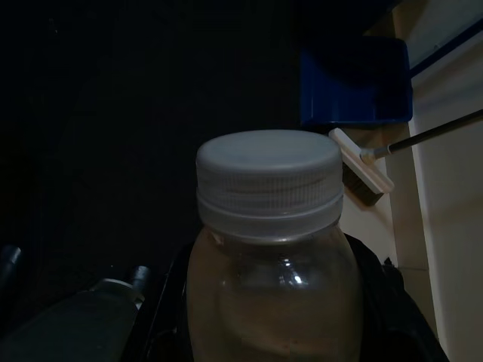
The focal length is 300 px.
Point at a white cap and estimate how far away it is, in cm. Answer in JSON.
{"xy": [267, 182], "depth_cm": 5.8}
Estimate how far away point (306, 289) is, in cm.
6.3
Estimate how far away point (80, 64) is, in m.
0.365
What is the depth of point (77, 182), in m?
0.337
